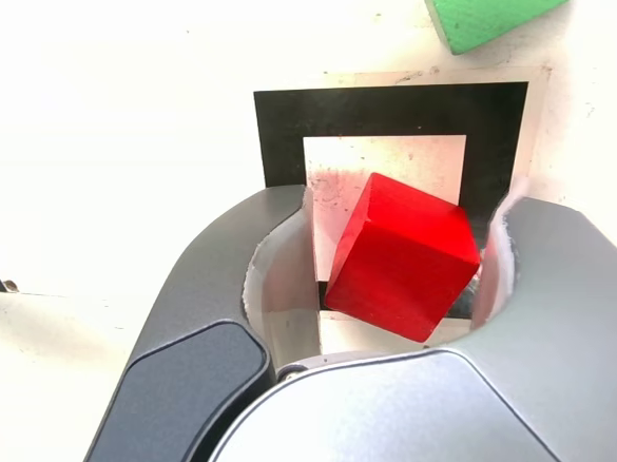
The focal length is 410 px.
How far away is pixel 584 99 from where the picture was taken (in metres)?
0.139

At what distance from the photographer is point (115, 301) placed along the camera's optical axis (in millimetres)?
229

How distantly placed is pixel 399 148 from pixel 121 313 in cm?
17.9

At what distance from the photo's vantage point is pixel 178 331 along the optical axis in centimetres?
7.5

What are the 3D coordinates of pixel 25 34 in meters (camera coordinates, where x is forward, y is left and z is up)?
(0.162, 0.112, 0.078)

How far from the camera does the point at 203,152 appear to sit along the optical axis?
17.4cm

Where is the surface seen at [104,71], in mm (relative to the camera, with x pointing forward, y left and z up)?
(163, 82, 64)

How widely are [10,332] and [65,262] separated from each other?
8.8 cm

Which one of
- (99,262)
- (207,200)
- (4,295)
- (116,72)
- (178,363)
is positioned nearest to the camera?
(178,363)

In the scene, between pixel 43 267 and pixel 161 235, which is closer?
pixel 161 235

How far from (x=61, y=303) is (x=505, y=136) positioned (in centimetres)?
24.6

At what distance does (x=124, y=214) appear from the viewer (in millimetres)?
198

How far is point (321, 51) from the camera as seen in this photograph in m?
0.146

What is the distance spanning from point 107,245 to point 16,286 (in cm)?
7.8

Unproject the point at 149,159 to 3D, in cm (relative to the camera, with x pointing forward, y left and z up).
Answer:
(18.0, 7.0, 3.1)

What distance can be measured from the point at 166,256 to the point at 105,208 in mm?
37

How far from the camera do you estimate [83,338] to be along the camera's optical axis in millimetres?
252

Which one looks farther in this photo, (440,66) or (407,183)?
(407,183)

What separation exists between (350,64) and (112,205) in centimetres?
12.9

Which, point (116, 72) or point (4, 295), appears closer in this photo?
point (116, 72)

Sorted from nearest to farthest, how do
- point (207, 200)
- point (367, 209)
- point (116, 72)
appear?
point (367, 209) < point (116, 72) < point (207, 200)

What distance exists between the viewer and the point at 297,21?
5.60 inches

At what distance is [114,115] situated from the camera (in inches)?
6.79
